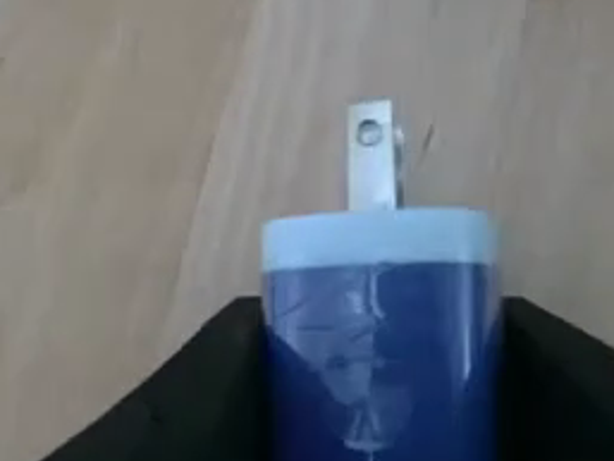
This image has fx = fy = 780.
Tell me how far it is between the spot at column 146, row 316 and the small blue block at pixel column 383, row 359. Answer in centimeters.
It's about 4.7 centimeters.
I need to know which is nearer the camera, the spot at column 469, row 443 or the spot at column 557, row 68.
It looks like the spot at column 469, row 443 is nearer.
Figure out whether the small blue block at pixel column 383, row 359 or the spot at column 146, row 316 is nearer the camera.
the small blue block at pixel column 383, row 359
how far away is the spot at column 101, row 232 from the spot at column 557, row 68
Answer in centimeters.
My estimate is 7.8 centimeters.
